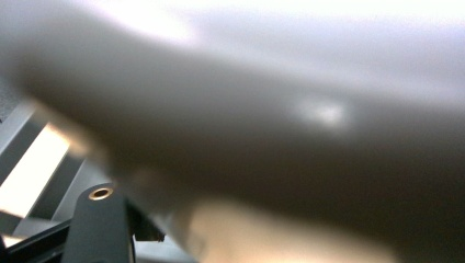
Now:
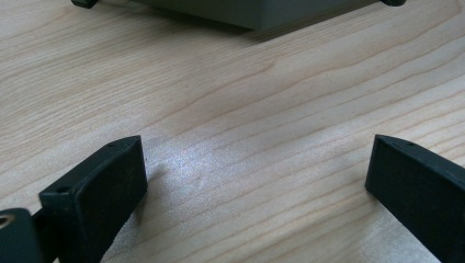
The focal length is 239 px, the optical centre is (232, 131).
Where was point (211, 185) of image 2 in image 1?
out of view
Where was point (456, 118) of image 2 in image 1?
out of view
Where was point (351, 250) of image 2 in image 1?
out of view
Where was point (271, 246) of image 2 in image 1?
out of view
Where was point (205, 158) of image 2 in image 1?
out of view
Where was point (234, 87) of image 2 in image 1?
out of view
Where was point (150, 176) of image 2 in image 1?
out of view
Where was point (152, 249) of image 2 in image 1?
out of view
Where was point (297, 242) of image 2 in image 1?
out of view
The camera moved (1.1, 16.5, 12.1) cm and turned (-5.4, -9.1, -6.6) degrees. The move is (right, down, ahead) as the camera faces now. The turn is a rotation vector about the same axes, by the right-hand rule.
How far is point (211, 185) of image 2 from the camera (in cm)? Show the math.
Same point in image 1: out of view, so can't triangulate
Estimated depth: about 12.3 cm
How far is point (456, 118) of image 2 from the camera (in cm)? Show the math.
Same point in image 1: out of view, so can't triangulate
Estimated depth: about 13.8 cm
